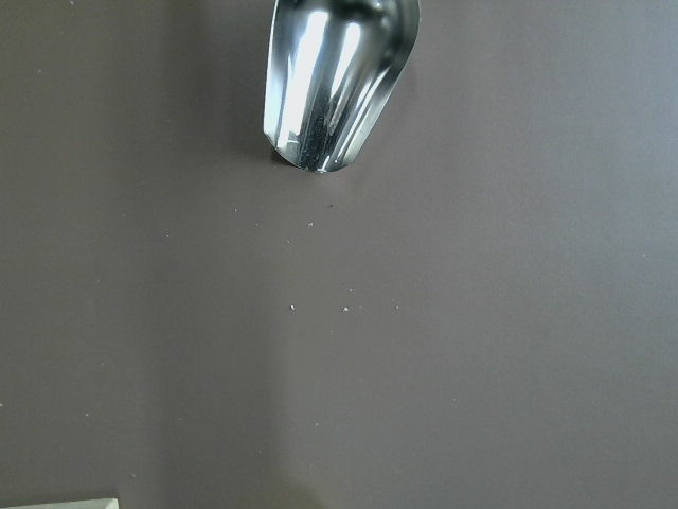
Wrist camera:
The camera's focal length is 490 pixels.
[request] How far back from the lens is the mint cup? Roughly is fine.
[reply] Not in frame
[request] At which pixel can you see the metal scoop, and how far away, in cm?
[reply] (334, 80), 34cm
[request] Can you tell how far the spot at pixel (595, 476) is from the camera? Roughly is fine.
[reply] 36cm
[request] Compute the depth of the spot at pixel (300, 37) in camera coordinates. Roughly is fine.
[reply] 33cm
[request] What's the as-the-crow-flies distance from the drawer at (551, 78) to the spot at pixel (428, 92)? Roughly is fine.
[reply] Not visible
